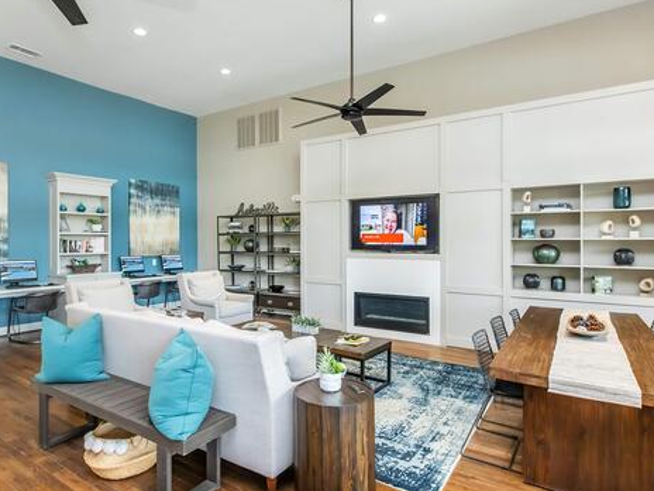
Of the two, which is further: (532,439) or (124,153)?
(124,153)

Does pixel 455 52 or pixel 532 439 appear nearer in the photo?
pixel 532 439

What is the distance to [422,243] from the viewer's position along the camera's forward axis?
5.63 m

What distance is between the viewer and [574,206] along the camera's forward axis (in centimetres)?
503

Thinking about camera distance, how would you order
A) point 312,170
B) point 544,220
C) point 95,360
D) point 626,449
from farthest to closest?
1. point 312,170
2. point 544,220
3. point 95,360
4. point 626,449

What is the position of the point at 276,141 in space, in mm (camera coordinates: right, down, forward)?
(-937, -1893, 7519)

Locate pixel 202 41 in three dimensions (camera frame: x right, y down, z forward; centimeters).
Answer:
(-164, -266, 528)

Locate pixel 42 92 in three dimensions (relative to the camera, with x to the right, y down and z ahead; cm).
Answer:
(-434, -234, 598)

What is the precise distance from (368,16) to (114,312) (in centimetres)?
416

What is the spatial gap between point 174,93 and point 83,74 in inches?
58.0

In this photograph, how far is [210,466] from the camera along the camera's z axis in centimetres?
235

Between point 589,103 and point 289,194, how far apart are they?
4.45m

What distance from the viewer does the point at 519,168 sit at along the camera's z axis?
5.04 metres

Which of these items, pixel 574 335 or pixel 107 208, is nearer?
pixel 574 335

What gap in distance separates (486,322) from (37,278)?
6252 millimetres

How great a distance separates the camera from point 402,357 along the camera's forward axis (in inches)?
195

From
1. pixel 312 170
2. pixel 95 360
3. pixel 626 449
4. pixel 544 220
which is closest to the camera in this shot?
pixel 626 449

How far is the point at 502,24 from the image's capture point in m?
5.19

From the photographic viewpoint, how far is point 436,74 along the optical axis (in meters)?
5.99

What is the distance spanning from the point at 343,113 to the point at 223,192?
14.9 feet

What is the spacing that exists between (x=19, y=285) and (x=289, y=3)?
16.9ft

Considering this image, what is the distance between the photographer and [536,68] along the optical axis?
17.7 feet

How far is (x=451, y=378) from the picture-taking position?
4254mm
